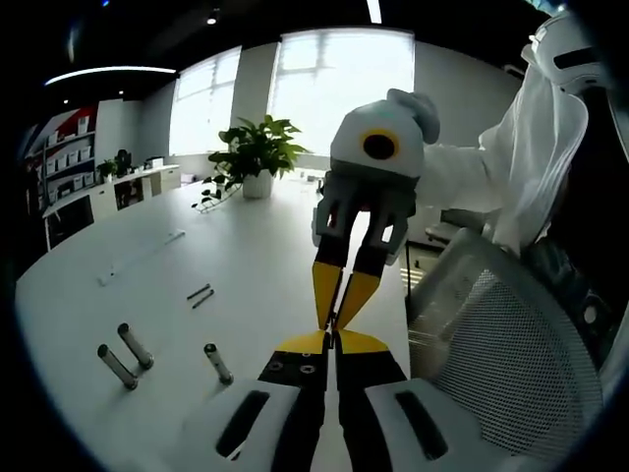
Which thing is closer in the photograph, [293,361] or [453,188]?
[293,361]

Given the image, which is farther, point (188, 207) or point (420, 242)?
point (420, 242)

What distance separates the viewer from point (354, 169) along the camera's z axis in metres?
0.16

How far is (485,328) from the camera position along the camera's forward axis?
0.19m

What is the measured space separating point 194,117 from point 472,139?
4.17 metres

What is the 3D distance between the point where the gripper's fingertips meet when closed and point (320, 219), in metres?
0.09

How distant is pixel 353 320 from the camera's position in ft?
0.96

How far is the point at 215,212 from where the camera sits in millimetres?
641

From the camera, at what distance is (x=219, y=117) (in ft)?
8.23

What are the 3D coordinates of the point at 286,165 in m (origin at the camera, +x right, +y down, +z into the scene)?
(-0.169, -0.309, 0.812)

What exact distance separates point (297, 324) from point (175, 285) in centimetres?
23.6

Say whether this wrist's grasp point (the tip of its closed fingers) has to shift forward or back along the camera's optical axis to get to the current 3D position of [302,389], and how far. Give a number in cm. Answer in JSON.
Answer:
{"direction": "back", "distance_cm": 5.7}

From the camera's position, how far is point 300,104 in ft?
7.12

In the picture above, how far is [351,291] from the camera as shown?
5.50 inches

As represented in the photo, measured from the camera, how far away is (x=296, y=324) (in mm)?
274

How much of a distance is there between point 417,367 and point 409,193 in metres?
0.25

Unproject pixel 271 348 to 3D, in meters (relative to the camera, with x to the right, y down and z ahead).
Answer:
(-0.070, 0.136, 0.231)

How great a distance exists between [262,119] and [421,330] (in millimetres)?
2806

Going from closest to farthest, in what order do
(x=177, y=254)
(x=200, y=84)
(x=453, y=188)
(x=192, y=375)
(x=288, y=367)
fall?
(x=288, y=367) → (x=192, y=375) → (x=453, y=188) → (x=177, y=254) → (x=200, y=84)

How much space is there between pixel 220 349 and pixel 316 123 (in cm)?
253.7

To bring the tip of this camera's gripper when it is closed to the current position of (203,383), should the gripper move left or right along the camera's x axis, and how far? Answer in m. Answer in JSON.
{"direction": "left", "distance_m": 0.142}

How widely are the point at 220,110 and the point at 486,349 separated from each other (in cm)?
364.4

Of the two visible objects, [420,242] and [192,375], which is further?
[420,242]

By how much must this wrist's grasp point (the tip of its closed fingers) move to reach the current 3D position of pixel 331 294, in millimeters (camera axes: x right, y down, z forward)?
(-1, -22, 24)

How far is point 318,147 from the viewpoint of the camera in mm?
2339

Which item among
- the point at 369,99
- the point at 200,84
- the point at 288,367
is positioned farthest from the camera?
the point at 200,84

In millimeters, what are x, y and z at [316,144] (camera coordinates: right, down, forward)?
(-127, -1162, 2323)
